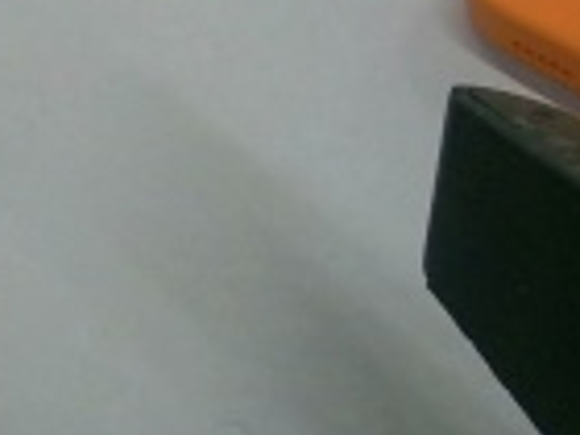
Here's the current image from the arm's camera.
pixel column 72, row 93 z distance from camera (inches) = 6.6
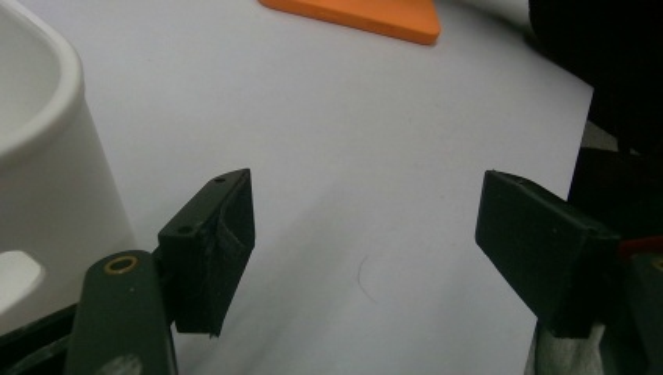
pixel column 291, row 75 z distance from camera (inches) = 8.8
